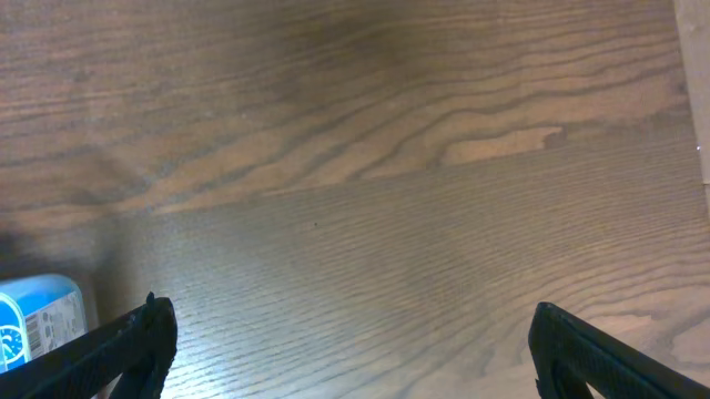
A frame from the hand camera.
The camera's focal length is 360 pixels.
How much distance separates the camera from the barcode in cm? Tell me briefly.
=> 19.5 centimetres or so.
